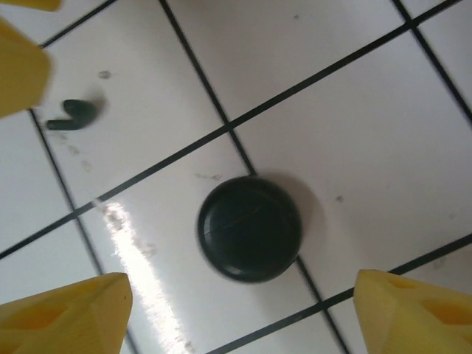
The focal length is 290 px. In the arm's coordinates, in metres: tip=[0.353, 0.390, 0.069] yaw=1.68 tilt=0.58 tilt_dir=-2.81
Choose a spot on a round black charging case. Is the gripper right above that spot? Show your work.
Round black charging case: pixel (249, 228)
Going straight down, the gripper lands at: (252, 266)
Offset right in the picture ≈ 0.000 m
Offset up in the picture ≈ 0.016 m
Picture right, in the arm's axes = (cos(yaw), sin(yaw)) = (cos(1.68), sin(1.68)) = (-0.109, 0.994)
Picture up, in the arm's axes = (-sin(yaw), cos(yaw)) = (-0.994, -0.109)
Move = offset right * picture right + offset up * picture up = 0.000 * (-0.109, 0.994) + 0.016 * (-0.994, -0.109) = (-0.016, -0.002) m
Target = tip + move = (0.353, 0.390) + (-0.016, -0.002) = (0.337, 0.388) m
Distance to move = sqrt((-0.016)^2 + (-0.002)^2) = 0.016 m
Lined up (within 0.02 m)? 0.016 < 0.02, so yes
